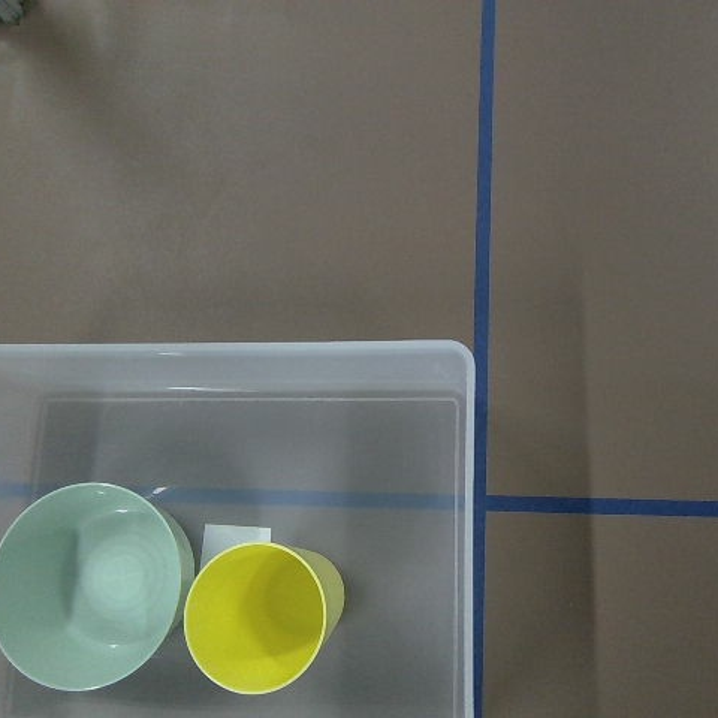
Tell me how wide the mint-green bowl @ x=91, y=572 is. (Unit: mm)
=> 115 mm
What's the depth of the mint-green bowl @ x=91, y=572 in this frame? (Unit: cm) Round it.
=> 46 cm
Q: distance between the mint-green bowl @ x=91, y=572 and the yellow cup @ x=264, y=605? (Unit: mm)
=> 120 mm
